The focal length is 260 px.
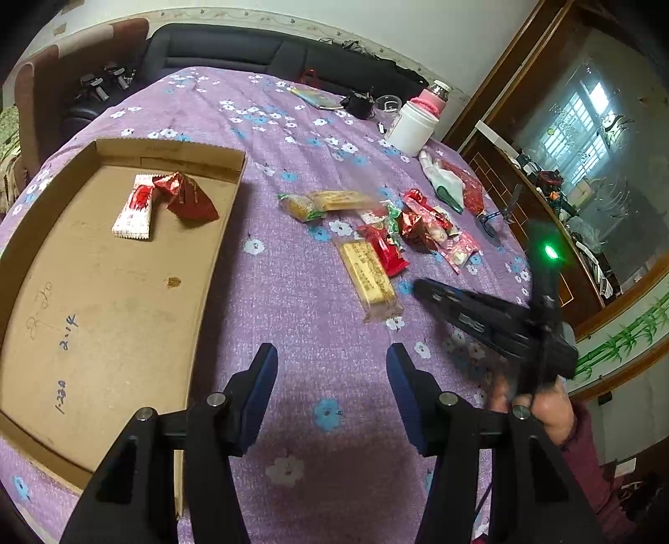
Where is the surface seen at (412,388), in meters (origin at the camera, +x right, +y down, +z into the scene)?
(0.027, 0.036, 0.079)

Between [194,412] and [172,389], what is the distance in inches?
3.63

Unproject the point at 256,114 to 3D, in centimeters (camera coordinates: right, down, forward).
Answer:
(-12.9, -28.5, 36.1)

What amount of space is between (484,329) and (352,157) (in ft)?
1.077

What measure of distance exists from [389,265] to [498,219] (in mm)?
427

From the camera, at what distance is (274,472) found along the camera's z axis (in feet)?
0.426

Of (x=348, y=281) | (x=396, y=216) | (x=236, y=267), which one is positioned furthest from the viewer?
(x=396, y=216)

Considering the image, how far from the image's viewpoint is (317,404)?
0.553ft

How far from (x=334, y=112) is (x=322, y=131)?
0.152 metres

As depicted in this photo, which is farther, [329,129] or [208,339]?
[329,129]

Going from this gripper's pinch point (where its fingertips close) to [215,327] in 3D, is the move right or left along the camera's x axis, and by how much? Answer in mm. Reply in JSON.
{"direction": "left", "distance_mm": 84}

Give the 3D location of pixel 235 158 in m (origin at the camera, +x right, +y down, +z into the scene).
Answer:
(-0.100, -0.127, 0.231)

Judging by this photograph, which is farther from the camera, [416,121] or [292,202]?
[416,121]

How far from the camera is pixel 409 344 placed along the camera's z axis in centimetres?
22.9

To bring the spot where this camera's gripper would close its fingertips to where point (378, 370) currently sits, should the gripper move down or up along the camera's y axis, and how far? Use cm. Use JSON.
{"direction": "down", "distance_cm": 3.9}

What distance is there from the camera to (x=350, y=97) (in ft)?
1.672

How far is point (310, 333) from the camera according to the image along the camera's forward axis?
199 millimetres

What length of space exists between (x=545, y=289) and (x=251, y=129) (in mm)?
411

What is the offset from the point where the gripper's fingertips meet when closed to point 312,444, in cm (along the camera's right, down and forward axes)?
(-1.3, 7.7, 2.0)

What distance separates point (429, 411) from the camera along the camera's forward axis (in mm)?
69

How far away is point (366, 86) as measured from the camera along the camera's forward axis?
1192 mm

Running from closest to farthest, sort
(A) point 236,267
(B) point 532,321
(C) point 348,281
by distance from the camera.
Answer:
(B) point 532,321 → (A) point 236,267 → (C) point 348,281

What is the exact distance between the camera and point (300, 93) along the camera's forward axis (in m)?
0.487

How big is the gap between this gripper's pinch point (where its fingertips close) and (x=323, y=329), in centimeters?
7.5

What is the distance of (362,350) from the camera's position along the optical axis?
0.208m

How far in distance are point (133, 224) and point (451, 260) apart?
0.368 m
